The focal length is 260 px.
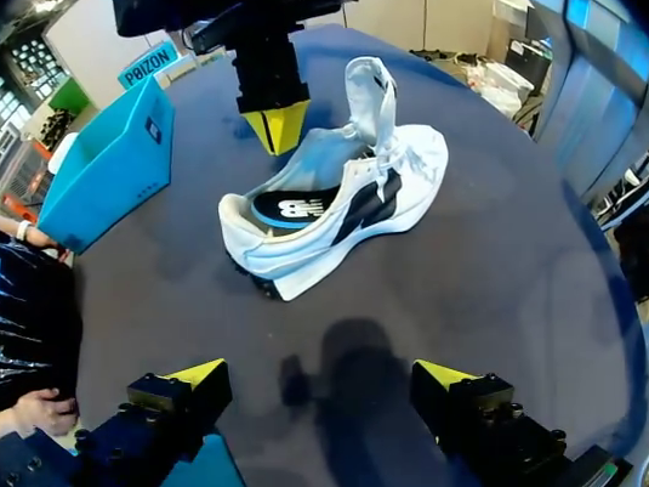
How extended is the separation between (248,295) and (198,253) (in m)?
0.103

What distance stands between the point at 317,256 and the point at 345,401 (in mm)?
145

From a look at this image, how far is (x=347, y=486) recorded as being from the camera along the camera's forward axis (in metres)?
0.168

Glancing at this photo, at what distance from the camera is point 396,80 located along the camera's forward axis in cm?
45.1

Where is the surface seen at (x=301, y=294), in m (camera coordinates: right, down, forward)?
(-0.025, 0.055, 0.271)

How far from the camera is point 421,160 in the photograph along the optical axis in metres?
0.231

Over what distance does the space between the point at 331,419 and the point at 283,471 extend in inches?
3.26

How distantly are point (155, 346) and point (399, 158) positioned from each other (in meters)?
0.361

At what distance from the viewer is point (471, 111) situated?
15.12 inches

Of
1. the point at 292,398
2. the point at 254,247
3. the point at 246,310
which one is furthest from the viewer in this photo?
the point at 246,310

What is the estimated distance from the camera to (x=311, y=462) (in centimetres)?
18.6

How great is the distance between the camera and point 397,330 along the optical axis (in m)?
0.239

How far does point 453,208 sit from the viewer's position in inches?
11.56

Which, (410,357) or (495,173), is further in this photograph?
(495,173)

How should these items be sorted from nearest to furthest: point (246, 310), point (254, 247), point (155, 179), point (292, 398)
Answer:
point (254, 247) → point (292, 398) → point (246, 310) → point (155, 179)

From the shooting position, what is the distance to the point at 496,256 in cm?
25.7

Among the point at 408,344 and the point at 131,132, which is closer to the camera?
the point at 408,344

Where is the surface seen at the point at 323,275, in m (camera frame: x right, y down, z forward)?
(-0.001, 0.033, 0.269)

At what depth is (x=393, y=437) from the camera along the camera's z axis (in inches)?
7.43

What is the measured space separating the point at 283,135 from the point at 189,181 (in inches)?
12.20

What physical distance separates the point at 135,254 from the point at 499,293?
0.521 m

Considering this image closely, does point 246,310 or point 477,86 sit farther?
point 477,86

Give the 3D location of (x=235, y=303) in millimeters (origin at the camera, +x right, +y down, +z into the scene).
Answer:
(-102, 67, 277)
